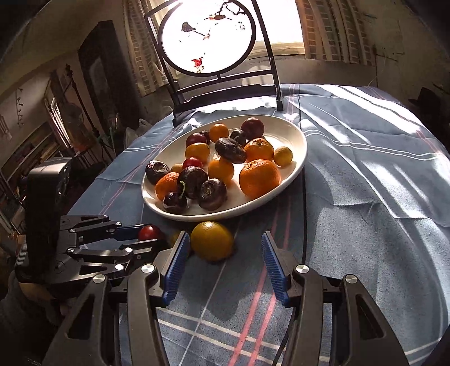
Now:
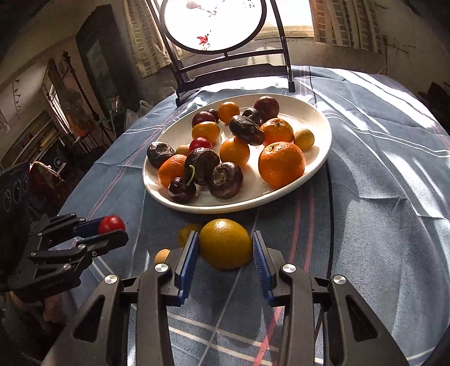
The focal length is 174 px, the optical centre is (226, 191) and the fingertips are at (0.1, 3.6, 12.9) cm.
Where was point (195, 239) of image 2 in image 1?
[184, 240]
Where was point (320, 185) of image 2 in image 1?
[296, 195]
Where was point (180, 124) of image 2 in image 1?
[175, 144]
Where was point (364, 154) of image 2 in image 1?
[340, 165]
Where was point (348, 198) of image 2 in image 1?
[321, 205]
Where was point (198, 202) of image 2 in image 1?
[188, 213]
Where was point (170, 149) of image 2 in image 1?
[165, 168]
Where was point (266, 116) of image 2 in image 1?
[251, 136]
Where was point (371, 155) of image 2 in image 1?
[347, 165]
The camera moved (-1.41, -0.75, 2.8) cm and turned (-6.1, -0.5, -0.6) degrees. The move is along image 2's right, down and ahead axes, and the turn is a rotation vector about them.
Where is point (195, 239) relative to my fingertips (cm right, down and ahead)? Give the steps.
Same point in image 1: (184, 240)
Lens distortion: small
With the camera's turn undone = (184, 240) rotated by (6.1, 0.5, 0.6) degrees = (186, 220)
Shift in y = 220 − 239 = -19 px
Pixels from centre = 220 − 191 = 29 px
Depth = (focal length × move down − pixels from centre × move ahead) ÷ shift = (174 × (-0.75) − 29 × 2.8) ÷ (-19) = (-130.5 − 81.2) ÷ (-19) = -211.7 ÷ (-19) = 11.1 cm
Right of the camera = (x − centre x) × depth ÷ focal length = (195 − 226) × 11.1 ÷ 174 = -2.0 cm
Down from the camera = (y − centre y) × depth ÷ focal length = (239 − 191) × 11.1 ÷ 174 = 3.1 cm
From the fingertips = (right, down, depth) − fingertips = (-2.0, 3.1, 11.1) − (0.1, 3.6, 12.9) = (-2.1, -0.5, -1.8) cm
Is that point where the fingertips would close? maybe
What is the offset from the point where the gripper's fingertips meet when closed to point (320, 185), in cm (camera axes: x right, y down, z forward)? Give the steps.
Same point in image 1: (296, 195)
Lens distortion: too large to triangulate
Depth ≈ 15.8 cm
Right of the camera ≈ 9.6 cm
Down from the camera ≈ -0.7 cm
From the fingertips = (right, down, depth) − fingertips = (9.6, -0.7, 15.8) − (0.1, 3.6, 12.9) = (9.5, -4.3, 2.9) cm
Is that point where the fingertips would close? no
